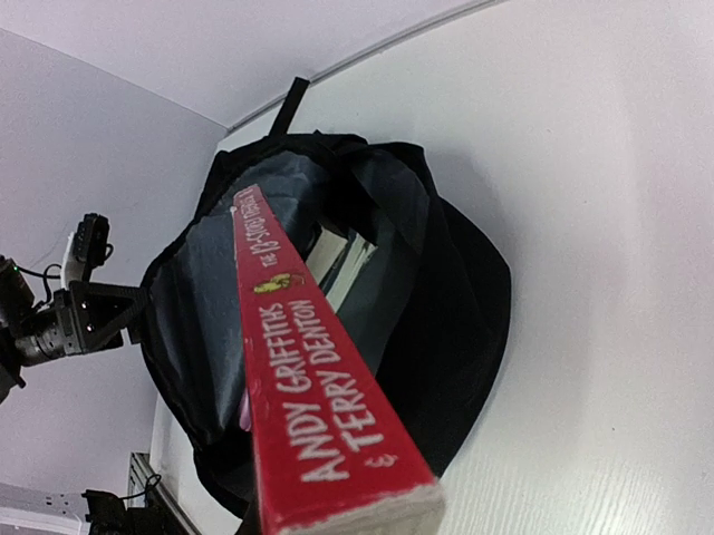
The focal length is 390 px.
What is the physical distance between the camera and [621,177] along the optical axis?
0.694ft

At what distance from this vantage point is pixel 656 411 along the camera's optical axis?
16.3 centimetres

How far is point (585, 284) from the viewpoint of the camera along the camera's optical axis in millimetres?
218

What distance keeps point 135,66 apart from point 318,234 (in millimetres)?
617

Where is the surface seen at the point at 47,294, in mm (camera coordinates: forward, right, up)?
(521, -519, -46)

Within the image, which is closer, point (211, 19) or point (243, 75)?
point (211, 19)

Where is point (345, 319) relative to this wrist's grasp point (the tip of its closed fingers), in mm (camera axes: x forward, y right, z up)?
(242, -5, 6)

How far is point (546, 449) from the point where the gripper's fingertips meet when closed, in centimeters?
17.9

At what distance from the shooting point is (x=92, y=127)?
2.030ft

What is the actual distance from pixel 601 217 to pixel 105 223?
18.11 inches

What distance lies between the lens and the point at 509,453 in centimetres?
22.2

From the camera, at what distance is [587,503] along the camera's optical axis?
17.4 centimetres

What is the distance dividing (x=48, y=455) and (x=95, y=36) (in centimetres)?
80.3

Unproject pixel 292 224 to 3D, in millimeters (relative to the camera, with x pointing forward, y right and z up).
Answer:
(283, -42, 32)

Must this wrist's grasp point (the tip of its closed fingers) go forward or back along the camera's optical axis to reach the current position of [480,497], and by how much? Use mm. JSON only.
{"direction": "back", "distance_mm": 26}

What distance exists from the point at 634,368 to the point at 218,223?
352 mm

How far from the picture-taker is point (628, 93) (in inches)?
8.44

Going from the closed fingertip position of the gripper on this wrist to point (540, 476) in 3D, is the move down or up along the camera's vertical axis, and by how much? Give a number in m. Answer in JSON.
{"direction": "down", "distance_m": 0.083}

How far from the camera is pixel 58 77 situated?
0.553 metres

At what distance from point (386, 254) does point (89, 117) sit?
69.0 centimetres

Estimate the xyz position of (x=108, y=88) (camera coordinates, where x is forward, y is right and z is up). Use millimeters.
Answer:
(634, -501, 375)

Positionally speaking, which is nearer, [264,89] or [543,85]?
[543,85]

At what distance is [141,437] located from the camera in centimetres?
67.6

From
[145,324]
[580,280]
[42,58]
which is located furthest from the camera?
[42,58]

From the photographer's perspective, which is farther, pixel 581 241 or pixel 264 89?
pixel 264 89

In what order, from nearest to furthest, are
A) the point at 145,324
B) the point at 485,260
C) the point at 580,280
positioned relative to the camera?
the point at 580,280, the point at 485,260, the point at 145,324

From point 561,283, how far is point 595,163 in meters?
0.091
